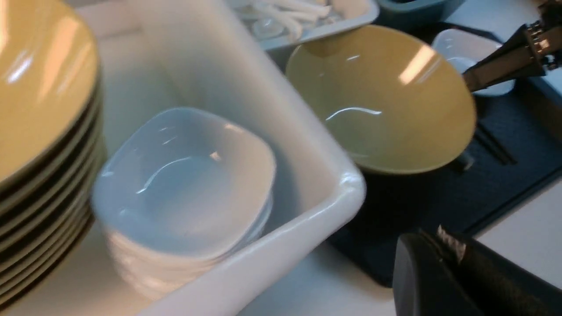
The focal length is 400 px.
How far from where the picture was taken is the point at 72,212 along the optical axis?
0.270 meters

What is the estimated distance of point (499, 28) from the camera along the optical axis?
737 mm

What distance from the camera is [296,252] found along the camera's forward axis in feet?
0.866

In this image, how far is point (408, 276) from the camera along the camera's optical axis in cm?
10.6

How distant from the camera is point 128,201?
0.295m

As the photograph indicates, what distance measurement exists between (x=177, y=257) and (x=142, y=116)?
243 millimetres

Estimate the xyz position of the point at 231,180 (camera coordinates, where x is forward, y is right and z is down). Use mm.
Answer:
(328, -42, 15)

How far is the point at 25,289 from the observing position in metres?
0.268

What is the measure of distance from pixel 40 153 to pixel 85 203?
9.8 centimetres

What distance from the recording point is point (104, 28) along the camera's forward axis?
52.5 centimetres

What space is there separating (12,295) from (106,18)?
0.402m

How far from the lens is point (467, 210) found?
1.614ft

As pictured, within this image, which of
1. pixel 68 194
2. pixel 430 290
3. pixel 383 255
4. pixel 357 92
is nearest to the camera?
pixel 430 290

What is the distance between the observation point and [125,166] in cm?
30.8

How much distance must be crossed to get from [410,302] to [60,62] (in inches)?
10.44

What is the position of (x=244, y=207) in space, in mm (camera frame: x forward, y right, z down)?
(308, -29, 35)

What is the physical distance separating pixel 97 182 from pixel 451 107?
0.401m

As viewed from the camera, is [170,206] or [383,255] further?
[383,255]

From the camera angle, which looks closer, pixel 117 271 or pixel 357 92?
pixel 117 271

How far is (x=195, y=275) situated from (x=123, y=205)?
0.075 meters

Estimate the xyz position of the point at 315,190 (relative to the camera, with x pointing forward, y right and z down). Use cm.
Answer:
(30.9, 2.5, 2.2)

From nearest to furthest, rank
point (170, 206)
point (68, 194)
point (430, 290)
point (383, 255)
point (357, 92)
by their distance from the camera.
point (430, 290), point (68, 194), point (170, 206), point (383, 255), point (357, 92)

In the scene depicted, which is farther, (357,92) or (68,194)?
(357,92)
